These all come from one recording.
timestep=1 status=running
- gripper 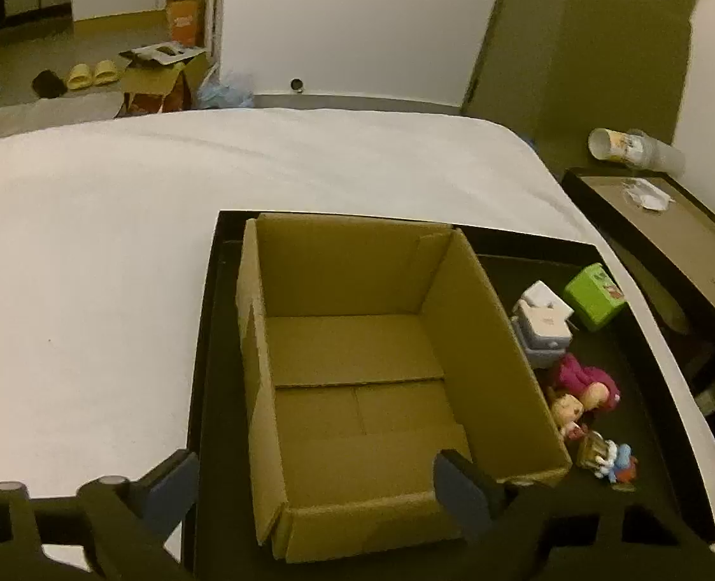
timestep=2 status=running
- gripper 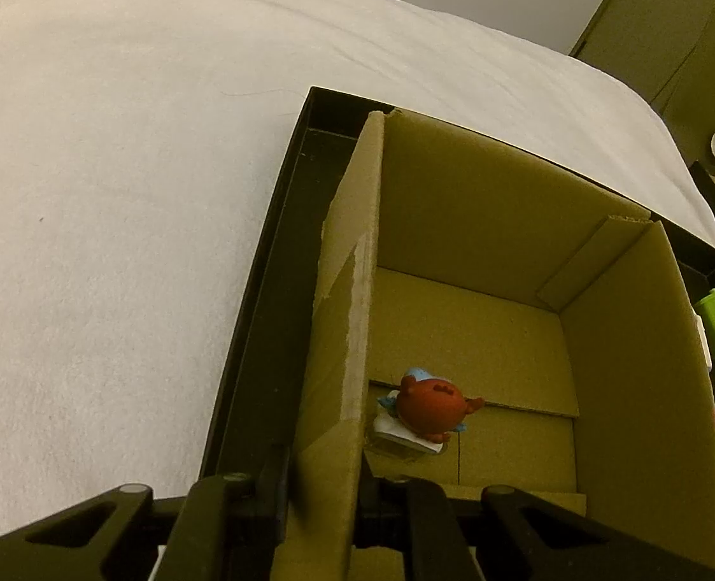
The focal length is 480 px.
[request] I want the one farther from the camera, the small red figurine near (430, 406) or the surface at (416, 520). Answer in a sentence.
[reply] Measured from the camera, the farther of the small red figurine near (430, 406) and the surface at (416, 520) is the small red figurine near (430, 406).
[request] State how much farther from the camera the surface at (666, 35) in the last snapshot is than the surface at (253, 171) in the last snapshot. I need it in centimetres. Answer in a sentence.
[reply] Along the optical axis, the surface at (666, 35) in the last snapshot lies beyond the surface at (253, 171) in the last snapshot by 67.4 cm.
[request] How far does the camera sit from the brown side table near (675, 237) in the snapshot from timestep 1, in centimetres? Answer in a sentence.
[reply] The brown side table near (675, 237) in the snapshot from timestep 1 lies at roughly 70.3 cm from the camera.
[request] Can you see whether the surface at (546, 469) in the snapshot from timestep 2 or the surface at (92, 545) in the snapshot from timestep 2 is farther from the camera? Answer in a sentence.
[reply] Given the surface at (546, 469) in the snapshot from timestep 2 and the surface at (92, 545) in the snapshot from timestep 2, the farther one from the lens is the surface at (546, 469) in the snapshot from timestep 2.
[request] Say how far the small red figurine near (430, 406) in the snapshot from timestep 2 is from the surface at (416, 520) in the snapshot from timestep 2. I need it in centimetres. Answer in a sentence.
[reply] From the small red figurine near (430, 406) in the snapshot from timestep 2 to the surface at (416, 520) in the snapshot from timestep 2 it is 10.0 cm.
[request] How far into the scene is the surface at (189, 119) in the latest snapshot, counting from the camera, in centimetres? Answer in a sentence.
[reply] By my estimate, the surface at (189, 119) in the latest snapshot is 30.4 cm from the camera.
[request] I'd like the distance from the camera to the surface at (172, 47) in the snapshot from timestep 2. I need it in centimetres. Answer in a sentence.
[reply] By my estimate, the surface at (172, 47) in the snapshot from timestep 2 is 35.0 cm from the camera.
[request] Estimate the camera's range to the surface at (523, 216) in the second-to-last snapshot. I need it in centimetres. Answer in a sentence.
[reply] The camera is separated from the surface at (523, 216) in the second-to-last snapshot by 56.1 cm.
